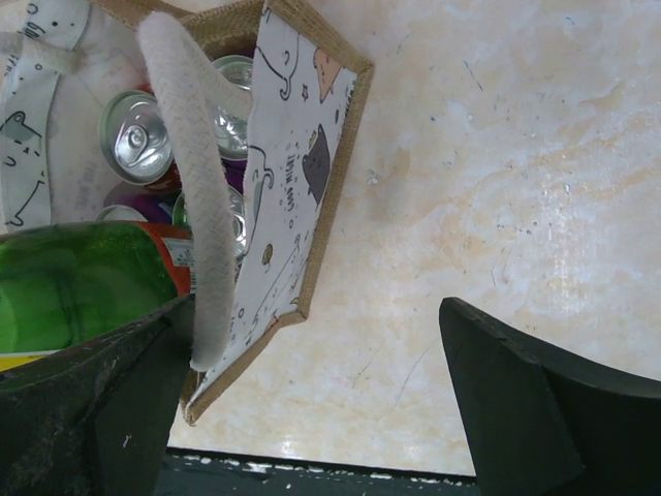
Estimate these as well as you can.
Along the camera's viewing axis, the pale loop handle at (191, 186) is 9.6 cm out.
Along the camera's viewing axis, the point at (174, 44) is 9.8 cm out.
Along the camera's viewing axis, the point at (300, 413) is 38.9 cm out.
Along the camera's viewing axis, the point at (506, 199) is 29.8 cm out.
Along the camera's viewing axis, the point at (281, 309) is 31.7 cm out.
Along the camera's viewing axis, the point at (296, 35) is 18.8 cm out.
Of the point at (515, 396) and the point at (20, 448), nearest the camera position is the point at (20, 448).
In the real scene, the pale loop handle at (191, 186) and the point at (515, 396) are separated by 9.1 cm, point to point.
